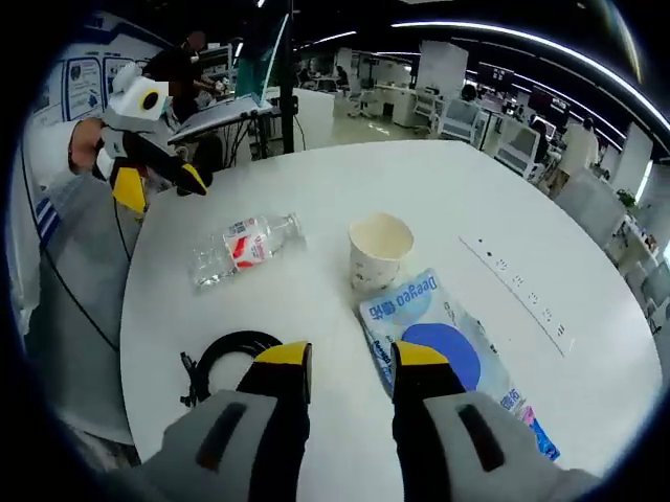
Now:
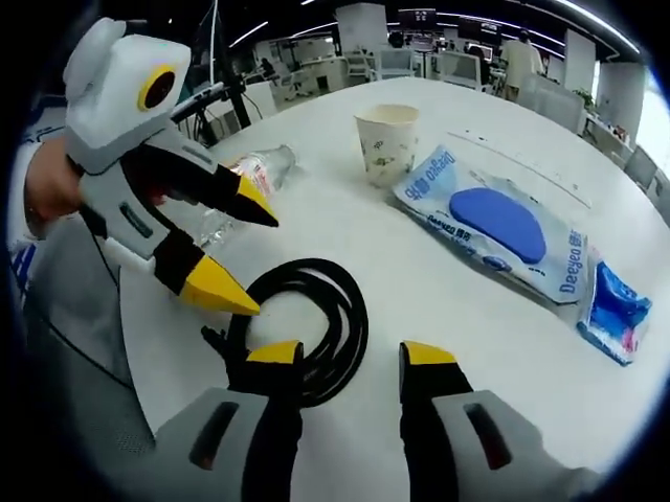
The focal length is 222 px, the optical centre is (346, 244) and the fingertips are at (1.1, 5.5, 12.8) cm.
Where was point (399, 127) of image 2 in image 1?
[379, 260]
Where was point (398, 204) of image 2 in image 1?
[359, 317]
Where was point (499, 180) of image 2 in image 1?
[470, 320]
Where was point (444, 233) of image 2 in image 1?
[379, 361]
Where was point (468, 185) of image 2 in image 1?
[434, 318]
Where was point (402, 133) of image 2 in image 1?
[382, 264]
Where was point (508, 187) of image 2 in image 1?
[474, 330]
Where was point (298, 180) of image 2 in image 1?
[297, 251]
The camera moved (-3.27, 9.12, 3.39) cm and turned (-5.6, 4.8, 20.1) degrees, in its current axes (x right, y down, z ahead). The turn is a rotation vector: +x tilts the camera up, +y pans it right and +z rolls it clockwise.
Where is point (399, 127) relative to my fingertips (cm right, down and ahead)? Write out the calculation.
Same point in image 1: (379, 260)
Lens distortion: too large to triangulate
Depth by eye ≈ 17.2 cm
Right of the camera ≈ 4.7 cm
Down from the camera ≈ -10.3 cm
Offset = (right, down, depth) - fingertips = (4.7, -10.3, 17.2) - (1.1, 5.5, 12.8) = (3.6, -15.8, 4.4) cm
Is that point where the fingertips would close? no
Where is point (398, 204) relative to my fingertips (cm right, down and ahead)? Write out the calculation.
Same point in image 1: (359, 317)
Lens distortion: small
Without the rotation = (359, 317) rotated by (5.6, -4.8, -20.1) degrees = (360, 288)
Shift in y = 288 - 204 = 84 px
Pixels from centre = 288 - 244 = 44 px
Depth = (focal length * move down - pixels from centre * move ahead) / shift = (222 * 9.12 - 44 * 3.39) / 84 = (2024.64 - 149.16) / 84 = 1875.48 / 84 = 22.3 cm
Right of the camera ≈ 5.4 cm
Down from the camera ≈ -4.1 cm
Offset = (right, down, depth) - fingertips = (5.4, -4.1, 22.3) - (1.1, 5.5, 12.8) = (4.3, -9.6, 9.5) cm
Is that point where the fingertips would close? no
